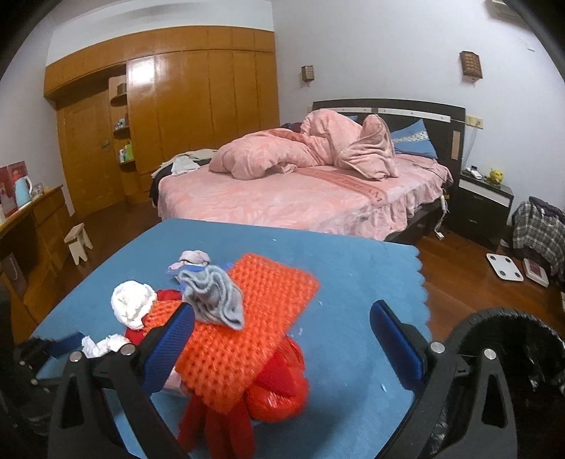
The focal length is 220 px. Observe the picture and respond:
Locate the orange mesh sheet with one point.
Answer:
(247, 328)

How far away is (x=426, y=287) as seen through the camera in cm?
91.1

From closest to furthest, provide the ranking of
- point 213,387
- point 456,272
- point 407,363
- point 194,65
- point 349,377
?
1. point 407,363
2. point 213,387
3. point 349,377
4. point 456,272
5. point 194,65

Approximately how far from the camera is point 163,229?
0.48m

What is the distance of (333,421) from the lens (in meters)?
0.13

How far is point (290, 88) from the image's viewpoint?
9.077ft

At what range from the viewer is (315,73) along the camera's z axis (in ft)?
7.51

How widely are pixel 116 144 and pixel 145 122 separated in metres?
0.57

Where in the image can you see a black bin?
(512, 353)

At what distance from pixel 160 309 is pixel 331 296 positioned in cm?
20.0

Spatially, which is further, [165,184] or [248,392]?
[165,184]

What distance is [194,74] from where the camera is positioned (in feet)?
7.09

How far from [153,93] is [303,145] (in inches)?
95.97

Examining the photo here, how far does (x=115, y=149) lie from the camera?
7.108ft

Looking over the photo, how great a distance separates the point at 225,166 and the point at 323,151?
0.54m

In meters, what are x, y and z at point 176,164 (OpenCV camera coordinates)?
(-0.778, -0.563, 1.387)

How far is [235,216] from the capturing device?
61.6cm

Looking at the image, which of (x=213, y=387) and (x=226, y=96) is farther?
(x=226, y=96)

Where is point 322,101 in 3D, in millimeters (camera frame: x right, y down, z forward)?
(523, -1843, 2398)
